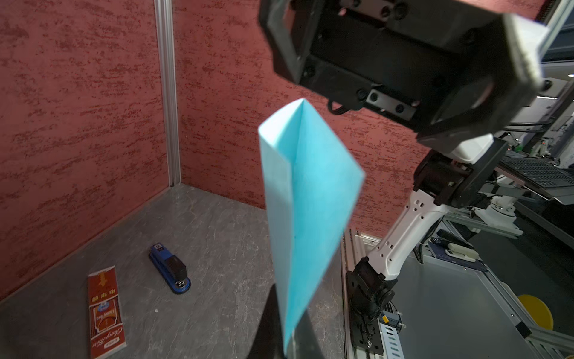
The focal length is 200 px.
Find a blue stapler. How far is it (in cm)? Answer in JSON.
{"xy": [172, 268], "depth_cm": 48.4}
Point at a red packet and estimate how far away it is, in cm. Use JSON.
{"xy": [106, 324], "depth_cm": 39.7}
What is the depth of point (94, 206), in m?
0.58
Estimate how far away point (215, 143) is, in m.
0.80
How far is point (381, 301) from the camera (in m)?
0.46
